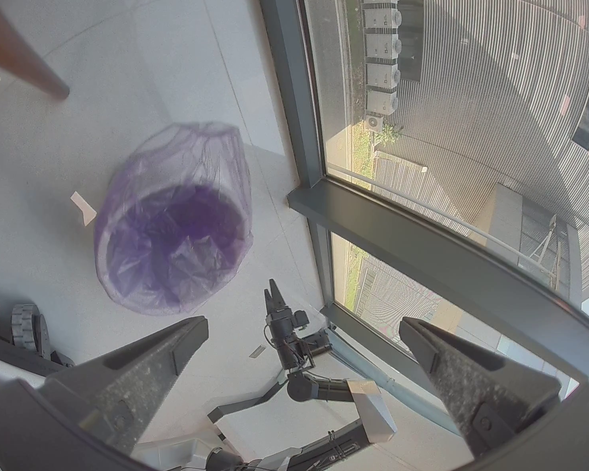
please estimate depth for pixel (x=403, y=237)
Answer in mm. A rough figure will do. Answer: 528 millimetres.
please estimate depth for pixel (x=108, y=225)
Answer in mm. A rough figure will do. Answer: 176 millimetres.
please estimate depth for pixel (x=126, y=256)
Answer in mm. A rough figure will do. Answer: 220 millimetres.
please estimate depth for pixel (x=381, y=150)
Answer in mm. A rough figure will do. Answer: 520 millimetres.
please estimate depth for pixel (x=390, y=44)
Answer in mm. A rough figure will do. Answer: 302 millimetres.
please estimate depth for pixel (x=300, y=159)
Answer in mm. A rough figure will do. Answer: 646 millimetres.
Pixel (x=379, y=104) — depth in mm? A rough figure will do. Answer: That's 428 millimetres.
